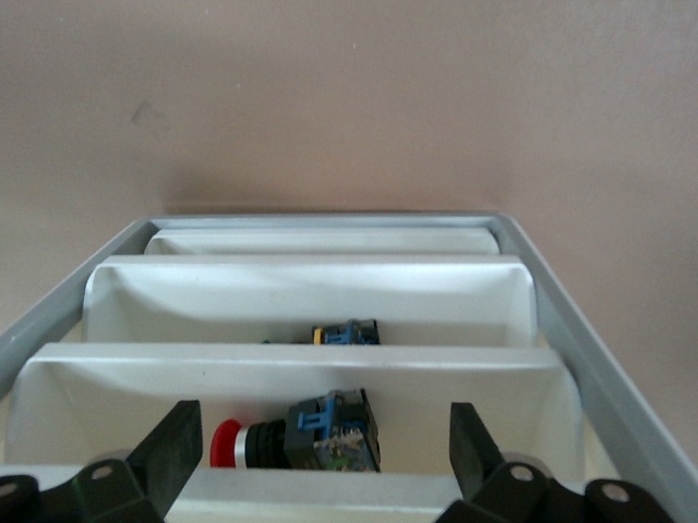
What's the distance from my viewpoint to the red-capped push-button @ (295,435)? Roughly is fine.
20cm
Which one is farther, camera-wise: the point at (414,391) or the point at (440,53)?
The point at (440,53)
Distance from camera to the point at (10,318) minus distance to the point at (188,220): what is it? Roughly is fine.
8cm
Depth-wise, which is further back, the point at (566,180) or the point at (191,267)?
The point at (566,180)
